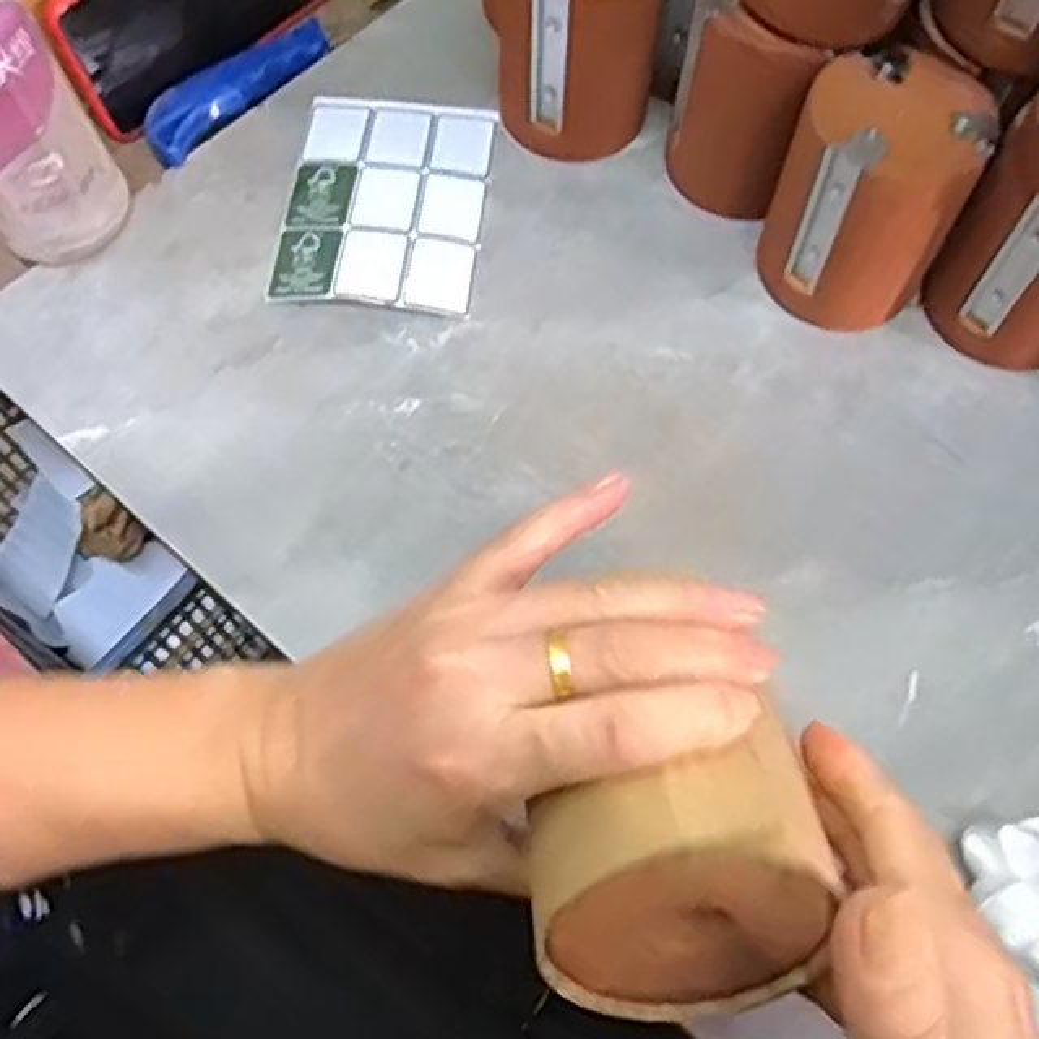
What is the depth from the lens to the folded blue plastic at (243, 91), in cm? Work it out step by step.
Opposite edges: (148, 145), (316, 18)
Real size across the view ≈ 11.5 cm
Size in pixels = √((316 − 148)² + (145 − 18)²) = 211 px
Focal length ≈ 1030 px
Depth = focal length × real size ÷ size in pixels = 1030 × 11.5 ÷ 211 = 56.1 cm
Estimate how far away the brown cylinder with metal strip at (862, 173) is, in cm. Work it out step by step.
Opposite edges: (933, 55), (800, 320)
Real size across the view ≈ 13.6 cm
Size in pixels = √((933 − 800)² + (320 − 55)²) = 297 px
Depth = focal length × real size ÷ size in pixels = 1030 × 13.6 ÷ 297 = 47.2 cm
